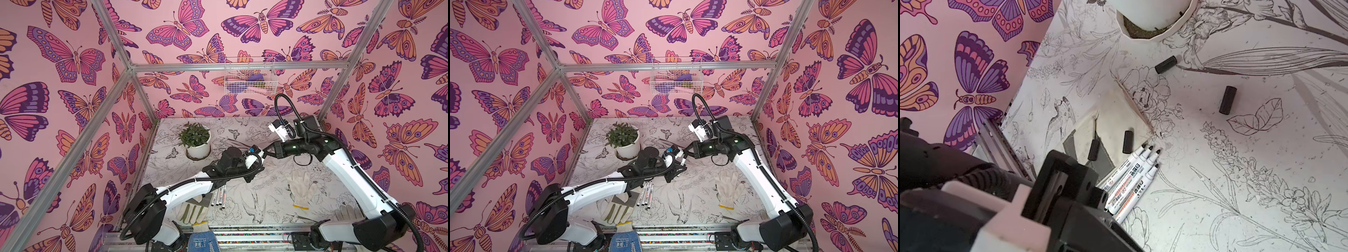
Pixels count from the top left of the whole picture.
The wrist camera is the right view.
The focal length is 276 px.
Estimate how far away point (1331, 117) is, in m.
0.298
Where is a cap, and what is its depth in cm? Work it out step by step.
Position in the image: (1228, 99)
Edges: (1223, 113), (1231, 86)
Span in pixels = sqrt((1231 - 1223)^2 + (113 - 86)^2) = 28 px
Real span ≈ 3.6 cm
Depth = focal length * real span / span in pixels = 276 * 3.6 / 28 = 35.5 cm
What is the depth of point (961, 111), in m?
0.725
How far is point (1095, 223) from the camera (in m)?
0.150
